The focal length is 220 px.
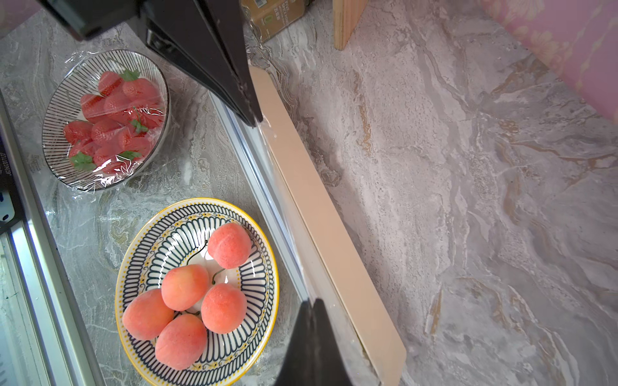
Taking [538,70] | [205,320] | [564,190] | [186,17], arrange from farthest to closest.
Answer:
[538,70] → [564,190] → [205,320] → [186,17]

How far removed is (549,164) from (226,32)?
37.3 centimetres

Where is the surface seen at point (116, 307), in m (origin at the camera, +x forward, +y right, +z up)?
(0.265, -0.237, -0.135)

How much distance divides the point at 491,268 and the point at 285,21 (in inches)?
16.45

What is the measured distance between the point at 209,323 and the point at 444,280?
27.2cm

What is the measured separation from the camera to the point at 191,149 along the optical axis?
0.329 meters

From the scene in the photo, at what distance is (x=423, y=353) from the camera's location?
0.248 meters

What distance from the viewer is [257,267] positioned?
277 mm

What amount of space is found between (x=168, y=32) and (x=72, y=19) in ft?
0.103

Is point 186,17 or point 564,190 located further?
point 564,190

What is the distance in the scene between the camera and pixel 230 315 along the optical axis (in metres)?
0.236

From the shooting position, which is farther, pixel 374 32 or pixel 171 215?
pixel 374 32

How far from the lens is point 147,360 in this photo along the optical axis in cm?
25.7

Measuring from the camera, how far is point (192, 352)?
240 millimetres

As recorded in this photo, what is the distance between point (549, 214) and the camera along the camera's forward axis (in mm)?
255

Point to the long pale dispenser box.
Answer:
[321,207]

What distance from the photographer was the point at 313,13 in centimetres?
34.2

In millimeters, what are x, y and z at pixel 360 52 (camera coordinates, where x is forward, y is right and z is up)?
(321, 76, 189)
